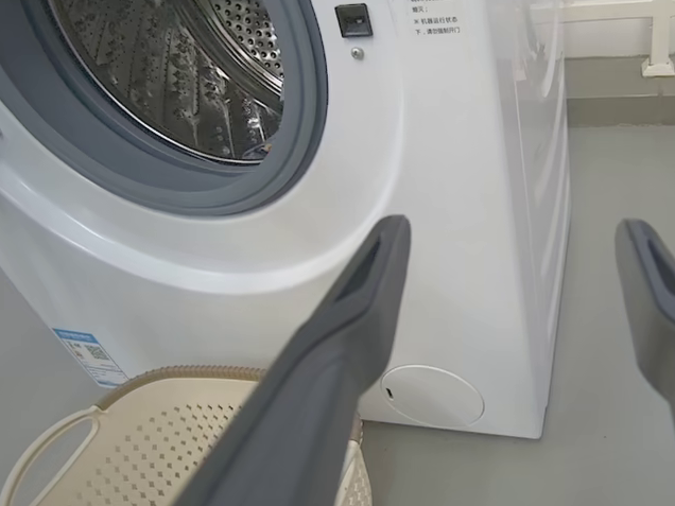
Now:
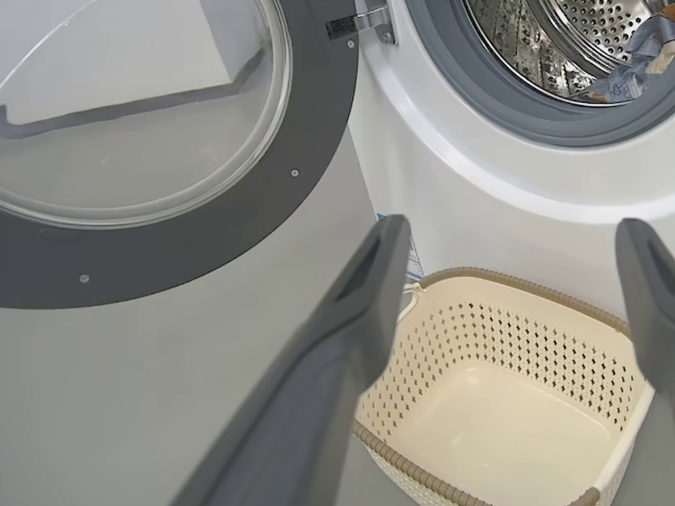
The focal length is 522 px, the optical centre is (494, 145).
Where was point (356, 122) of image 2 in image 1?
out of view
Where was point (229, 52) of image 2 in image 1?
out of view
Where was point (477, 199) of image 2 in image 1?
[148, 292]
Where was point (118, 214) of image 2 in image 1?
out of view
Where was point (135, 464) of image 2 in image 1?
out of view
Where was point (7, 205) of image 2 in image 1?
out of view
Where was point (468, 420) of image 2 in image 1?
out of view
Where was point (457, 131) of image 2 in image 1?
[105, 220]
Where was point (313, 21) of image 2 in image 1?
out of view
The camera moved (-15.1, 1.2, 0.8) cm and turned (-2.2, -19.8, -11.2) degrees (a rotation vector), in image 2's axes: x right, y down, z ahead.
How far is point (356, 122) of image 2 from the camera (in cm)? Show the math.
In image 1: out of view, so can't triangulate
Depth ≈ 66.1 cm
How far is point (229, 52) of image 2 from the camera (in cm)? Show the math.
In image 1: out of view, so can't triangulate
Depth ≈ 45.8 cm
